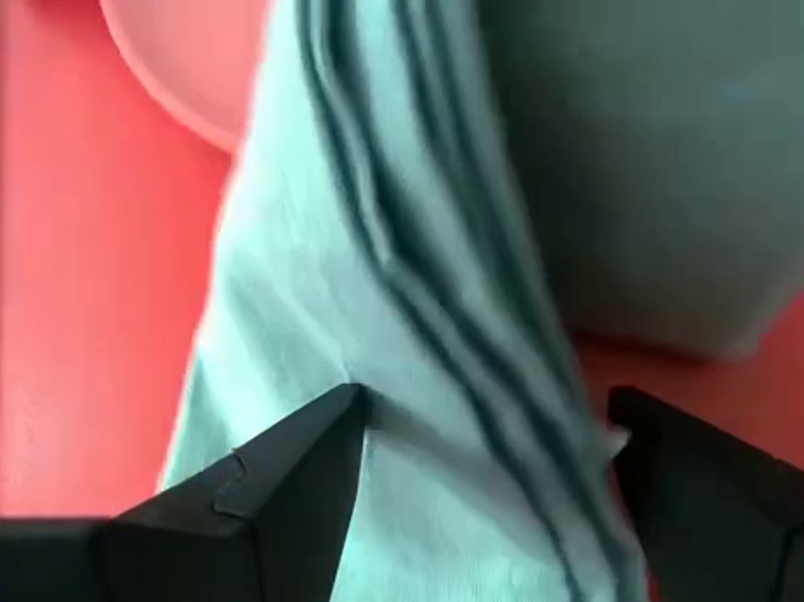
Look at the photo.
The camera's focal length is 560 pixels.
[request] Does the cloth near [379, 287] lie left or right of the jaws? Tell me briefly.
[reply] The side of the gripper that the cloth near [379, 287] is on is the left.
